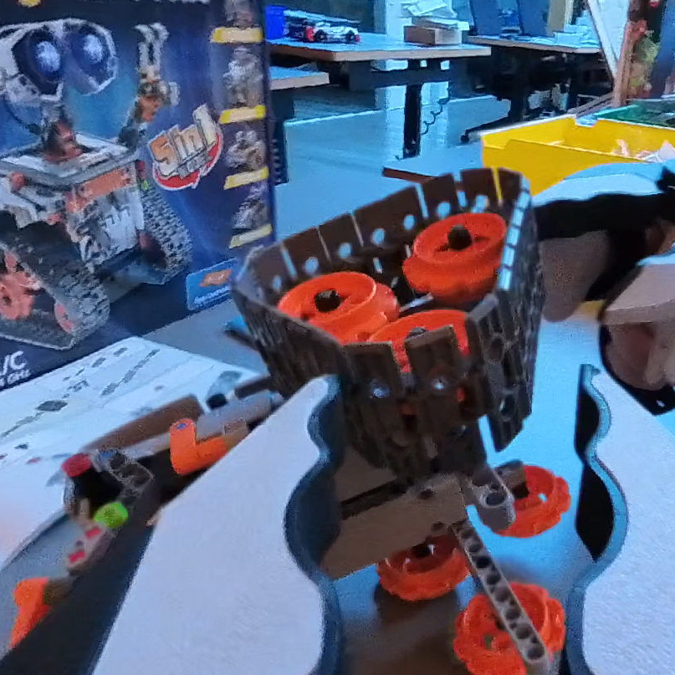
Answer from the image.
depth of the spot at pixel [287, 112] 2527 millimetres
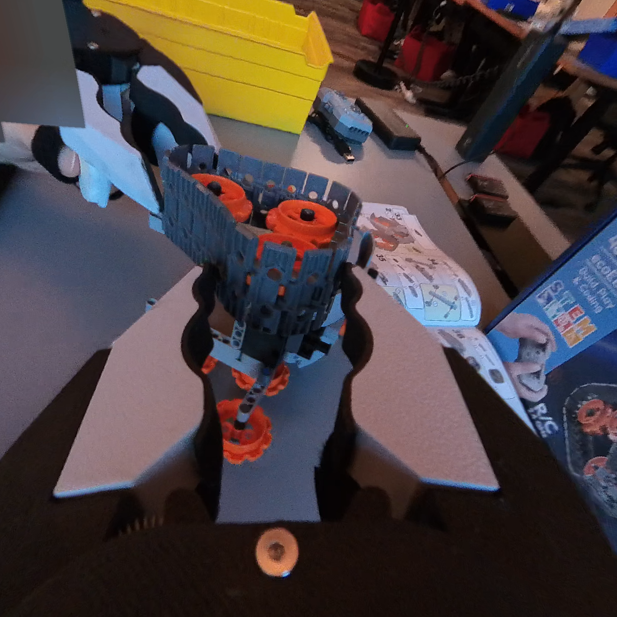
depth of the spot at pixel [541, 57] 519 millimetres
